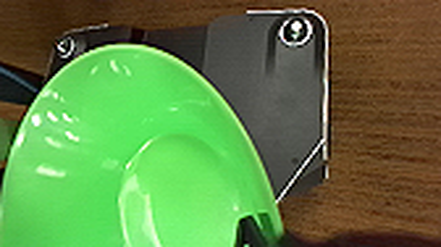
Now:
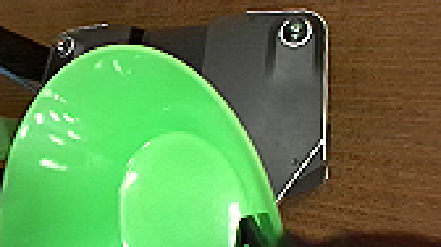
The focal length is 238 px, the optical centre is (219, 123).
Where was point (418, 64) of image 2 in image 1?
[420, 30]
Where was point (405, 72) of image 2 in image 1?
[407, 37]
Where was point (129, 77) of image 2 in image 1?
moved
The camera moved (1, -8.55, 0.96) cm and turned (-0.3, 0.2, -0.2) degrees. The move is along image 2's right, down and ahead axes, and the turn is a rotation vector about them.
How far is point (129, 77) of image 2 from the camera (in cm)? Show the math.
In image 1: it moved, so can't triangulate
Estimated depth ≈ 15.8 cm
